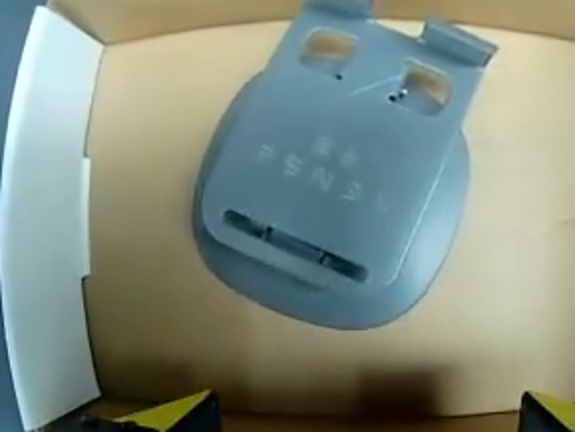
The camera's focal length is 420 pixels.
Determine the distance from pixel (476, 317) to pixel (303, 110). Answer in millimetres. 92
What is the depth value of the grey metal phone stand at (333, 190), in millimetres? 126
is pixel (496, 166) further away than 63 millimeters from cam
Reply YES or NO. YES
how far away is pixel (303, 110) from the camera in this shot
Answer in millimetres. 131
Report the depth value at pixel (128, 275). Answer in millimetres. 159
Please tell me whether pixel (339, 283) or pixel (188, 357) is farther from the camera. pixel (188, 357)
